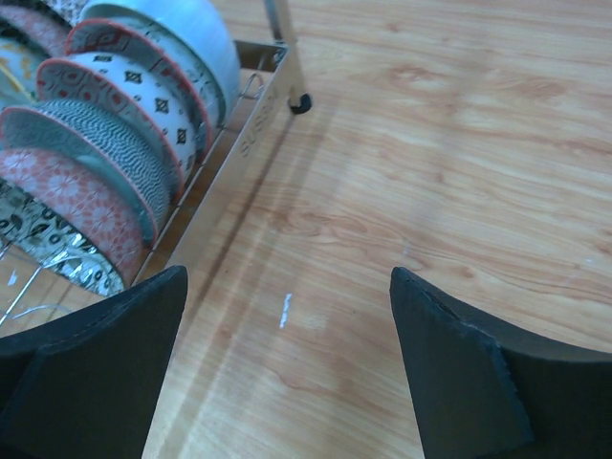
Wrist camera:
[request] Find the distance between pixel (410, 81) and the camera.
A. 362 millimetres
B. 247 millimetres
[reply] A
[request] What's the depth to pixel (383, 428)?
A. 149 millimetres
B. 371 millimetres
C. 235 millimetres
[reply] C
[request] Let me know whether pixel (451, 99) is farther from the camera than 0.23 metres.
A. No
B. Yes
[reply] B
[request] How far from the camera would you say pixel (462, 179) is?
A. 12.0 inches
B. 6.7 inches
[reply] A
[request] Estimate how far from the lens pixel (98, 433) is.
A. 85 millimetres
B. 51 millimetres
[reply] A
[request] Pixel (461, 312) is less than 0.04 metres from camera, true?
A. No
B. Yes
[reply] A
